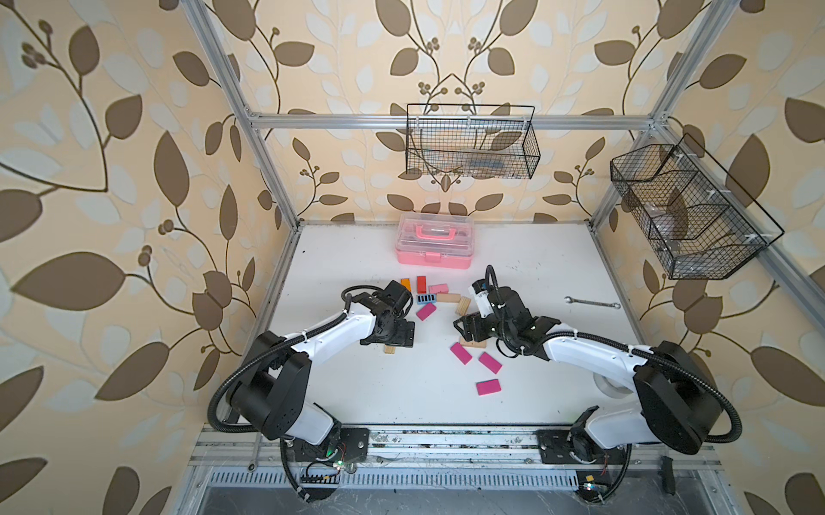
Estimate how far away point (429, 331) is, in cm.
98.0
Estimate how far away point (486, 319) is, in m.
0.771
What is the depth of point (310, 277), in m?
1.084
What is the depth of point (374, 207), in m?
1.214
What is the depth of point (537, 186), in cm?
113.2
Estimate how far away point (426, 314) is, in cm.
97.9
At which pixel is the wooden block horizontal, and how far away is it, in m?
(446, 297), 1.016 m
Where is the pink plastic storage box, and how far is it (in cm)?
(438, 240), 101.6 cm
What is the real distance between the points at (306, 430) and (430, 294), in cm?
53.5
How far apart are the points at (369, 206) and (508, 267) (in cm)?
56.2
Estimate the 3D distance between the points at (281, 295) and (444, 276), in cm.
54.5
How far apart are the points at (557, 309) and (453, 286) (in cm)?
33.0
